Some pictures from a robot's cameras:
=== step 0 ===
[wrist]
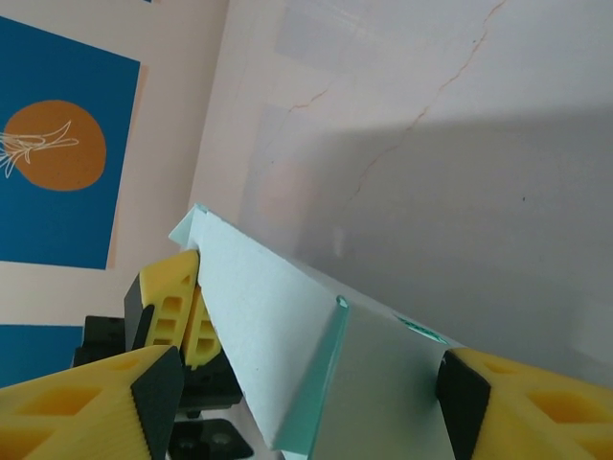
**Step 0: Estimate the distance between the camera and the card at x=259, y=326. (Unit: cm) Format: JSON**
{"result_cm": 12.3}

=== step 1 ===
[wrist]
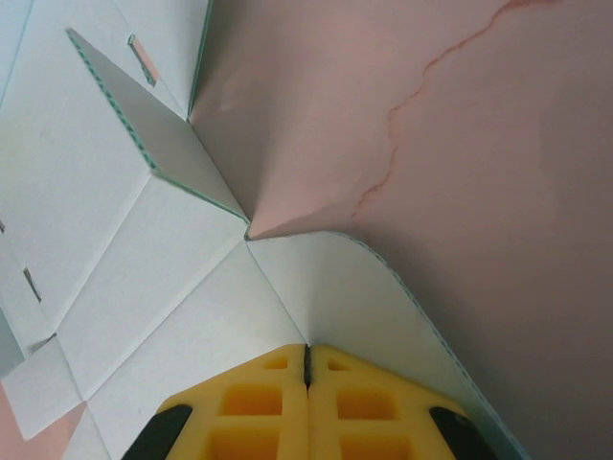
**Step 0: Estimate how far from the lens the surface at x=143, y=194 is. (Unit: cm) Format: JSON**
{"result_cm": 75.8}

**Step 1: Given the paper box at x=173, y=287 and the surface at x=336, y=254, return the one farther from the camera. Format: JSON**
{"result": "paper box at x=173, y=287"}

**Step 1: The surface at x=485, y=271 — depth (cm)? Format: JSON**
{"result_cm": 6.7}

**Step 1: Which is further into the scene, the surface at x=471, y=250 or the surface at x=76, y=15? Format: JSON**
{"result": "surface at x=76, y=15"}

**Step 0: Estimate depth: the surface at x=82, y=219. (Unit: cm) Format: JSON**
{"result_cm": 71.9}

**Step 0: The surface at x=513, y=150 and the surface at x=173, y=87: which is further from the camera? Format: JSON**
{"result": "surface at x=173, y=87"}

